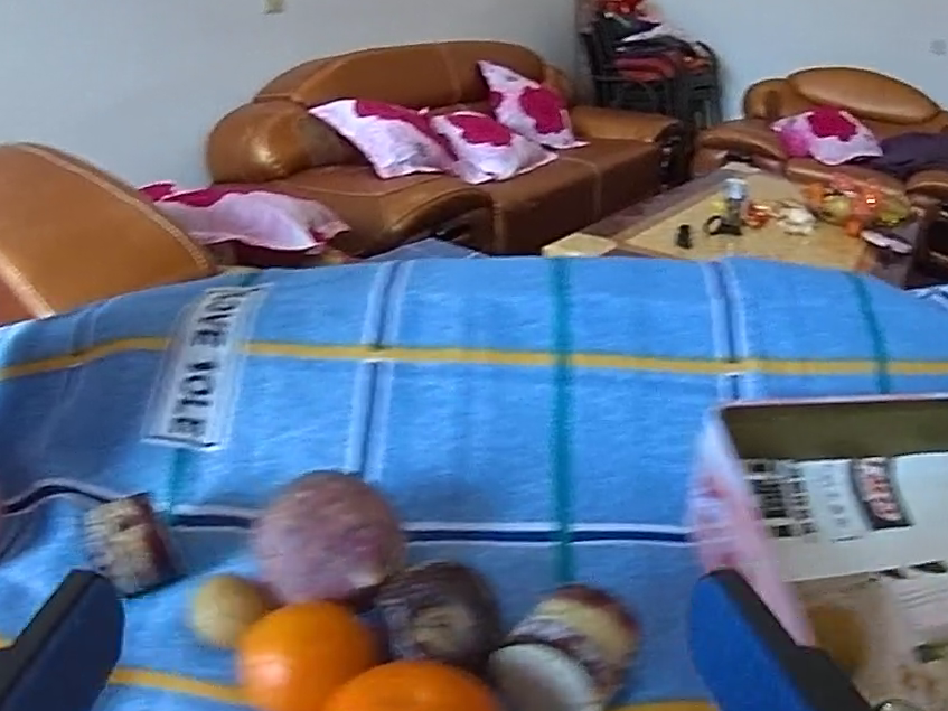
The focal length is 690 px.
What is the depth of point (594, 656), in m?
0.164
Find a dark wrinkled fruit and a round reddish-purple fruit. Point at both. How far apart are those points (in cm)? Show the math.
Dark wrinkled fruit: at (439, 610), depth ~ 18.8 cm
Round reddish-purple fruit: at (327, 538), depth ~ 19.9 cm
Offset across the image ~ 3.8 cm
Depth offset = 19.9 - 18.8 = 1.1 cm
Distance = sqrt(offset across the image**2 + depth offset**2) = sqrt(3.8**2 + 1.1**2) = 4.0 cm
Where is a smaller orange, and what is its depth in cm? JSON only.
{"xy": [306, 656], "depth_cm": 17.0}
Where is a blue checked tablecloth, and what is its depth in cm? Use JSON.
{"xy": [478, 399], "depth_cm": 27.9}
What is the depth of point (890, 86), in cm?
267.9
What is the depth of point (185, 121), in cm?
221.1
